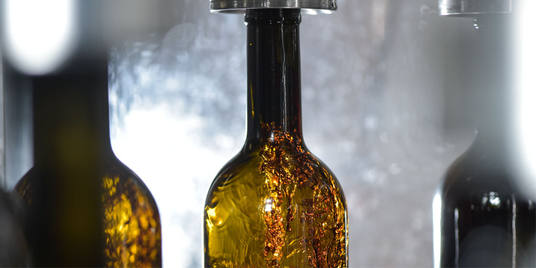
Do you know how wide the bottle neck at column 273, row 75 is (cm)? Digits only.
2.7
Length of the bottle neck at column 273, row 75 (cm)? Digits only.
6.8
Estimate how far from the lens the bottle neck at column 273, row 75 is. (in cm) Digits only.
45.1
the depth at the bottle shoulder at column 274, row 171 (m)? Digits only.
0.459
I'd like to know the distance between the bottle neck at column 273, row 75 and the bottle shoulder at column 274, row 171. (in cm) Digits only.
5.1
